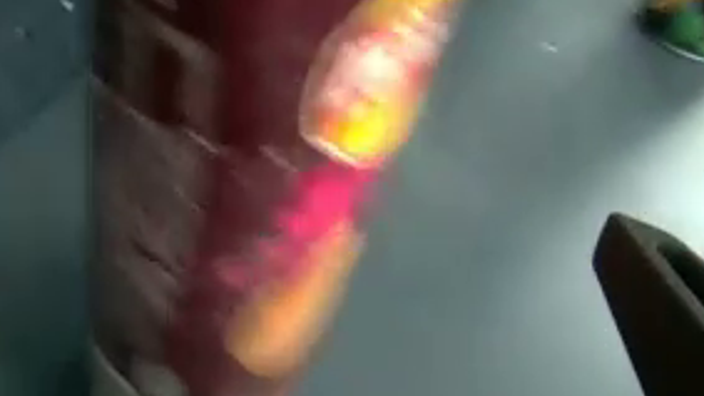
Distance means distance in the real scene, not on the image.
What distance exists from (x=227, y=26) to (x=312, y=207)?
4.6cm

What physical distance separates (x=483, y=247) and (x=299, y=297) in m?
0.163

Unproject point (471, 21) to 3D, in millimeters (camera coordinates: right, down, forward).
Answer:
(60, -92, 456)

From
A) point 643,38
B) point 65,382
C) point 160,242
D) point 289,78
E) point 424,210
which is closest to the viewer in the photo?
point 289,78

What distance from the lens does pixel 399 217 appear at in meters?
0.340

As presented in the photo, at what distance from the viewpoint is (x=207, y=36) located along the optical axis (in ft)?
0.429

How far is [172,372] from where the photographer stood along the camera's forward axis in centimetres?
20.3

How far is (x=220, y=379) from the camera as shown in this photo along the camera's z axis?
0.675 ft

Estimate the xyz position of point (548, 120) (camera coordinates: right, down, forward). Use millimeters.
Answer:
(90, -35, 406)

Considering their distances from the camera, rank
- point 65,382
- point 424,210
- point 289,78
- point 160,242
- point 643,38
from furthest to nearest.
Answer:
1. point 643,38
2. point 424,210
3. point 65,382
4. point 160,242
5. point 289,78

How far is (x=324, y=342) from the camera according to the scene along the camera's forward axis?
11.41 inches

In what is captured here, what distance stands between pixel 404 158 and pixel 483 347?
9.9cm

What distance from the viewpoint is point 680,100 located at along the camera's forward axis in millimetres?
437

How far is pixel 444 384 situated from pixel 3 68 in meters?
0.204

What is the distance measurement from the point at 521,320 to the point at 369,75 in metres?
0.196

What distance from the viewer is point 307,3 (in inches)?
4.92

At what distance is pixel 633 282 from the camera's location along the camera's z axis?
123 millimetres

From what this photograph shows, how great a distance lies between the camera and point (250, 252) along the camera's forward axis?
0.552 ft

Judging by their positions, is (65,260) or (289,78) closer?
(289,78)

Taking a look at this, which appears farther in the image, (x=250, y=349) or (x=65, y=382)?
(x=65, y=382)

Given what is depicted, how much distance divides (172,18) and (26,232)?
0.193m

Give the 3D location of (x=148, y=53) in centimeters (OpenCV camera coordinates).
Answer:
(-3.5, -2.5, 13.9)

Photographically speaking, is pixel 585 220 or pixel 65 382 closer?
pixel 65 382
